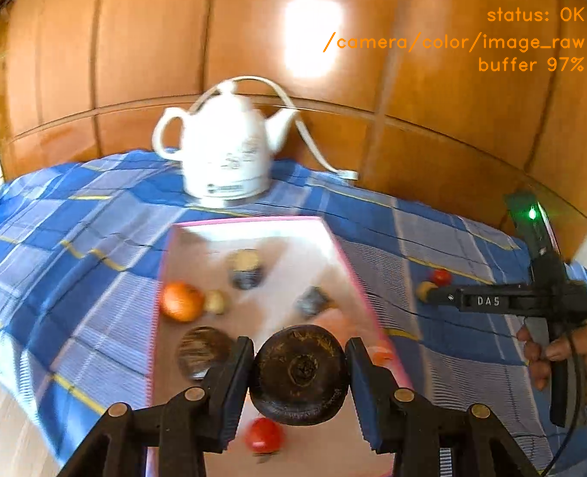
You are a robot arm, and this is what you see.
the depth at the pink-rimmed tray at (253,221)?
0.334 metres
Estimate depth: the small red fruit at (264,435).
0.133 metres
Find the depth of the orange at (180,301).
0.207 metres
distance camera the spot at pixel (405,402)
0.063 metres
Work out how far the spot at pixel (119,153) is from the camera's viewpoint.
0.628 metres
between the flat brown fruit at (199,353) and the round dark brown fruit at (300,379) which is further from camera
The flat brown fruit
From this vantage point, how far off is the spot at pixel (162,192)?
0.436 metres
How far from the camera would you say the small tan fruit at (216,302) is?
0.228 metres
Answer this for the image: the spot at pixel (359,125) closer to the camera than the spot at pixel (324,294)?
No
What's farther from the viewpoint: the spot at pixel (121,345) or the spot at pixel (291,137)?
The spot at pixel (291,137)
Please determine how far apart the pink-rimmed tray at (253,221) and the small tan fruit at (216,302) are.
0.133 metres
